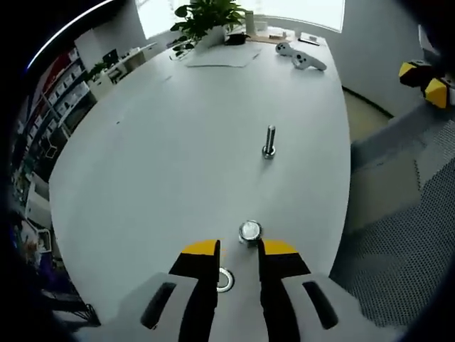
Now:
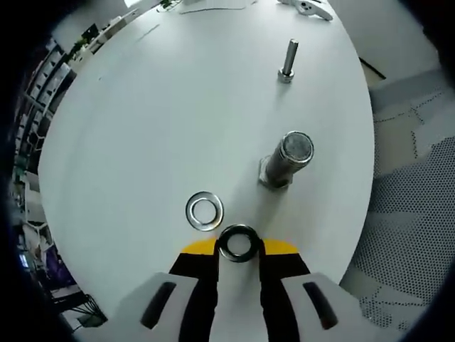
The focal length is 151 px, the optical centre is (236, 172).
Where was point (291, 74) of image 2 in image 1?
[273, 152]
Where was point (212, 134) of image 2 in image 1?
[207, 205]
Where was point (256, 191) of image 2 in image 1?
[235, 249]
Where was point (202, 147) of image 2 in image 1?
[199, 214]
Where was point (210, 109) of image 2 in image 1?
[207, 184]
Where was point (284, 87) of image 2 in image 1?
[267, 164]
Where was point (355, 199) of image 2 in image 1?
[322, 255]
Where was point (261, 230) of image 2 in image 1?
[238, 276]
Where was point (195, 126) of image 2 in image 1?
[195, 197]
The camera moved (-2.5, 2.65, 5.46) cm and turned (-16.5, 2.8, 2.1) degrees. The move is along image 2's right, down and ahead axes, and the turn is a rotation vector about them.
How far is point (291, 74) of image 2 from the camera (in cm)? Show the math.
Same point in image 1: (273, 152)
Lens distortion: too large to triangulate
Estimated depth ~ 14.4 cm
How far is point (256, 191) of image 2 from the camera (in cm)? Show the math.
Same point in image 1: (235, 249)
Lens distortion: too large to triangulate
Estimated depth ~ 13.5 cm
